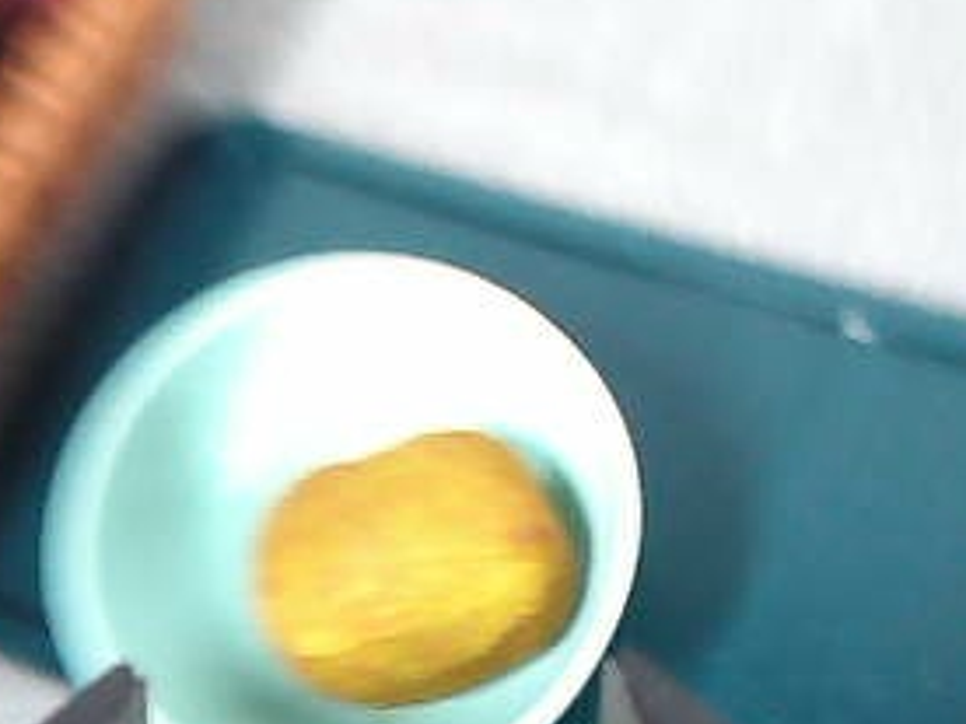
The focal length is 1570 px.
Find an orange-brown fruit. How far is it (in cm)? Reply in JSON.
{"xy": [418, 568], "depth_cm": 32.9}
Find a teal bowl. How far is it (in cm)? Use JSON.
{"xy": [159, 515], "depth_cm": 35.7}
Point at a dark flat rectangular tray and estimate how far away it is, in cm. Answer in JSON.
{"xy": [866, 554], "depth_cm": 35.8}
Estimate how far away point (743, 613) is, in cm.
35.7
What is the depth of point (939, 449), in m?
0.36
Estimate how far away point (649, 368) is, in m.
0.39
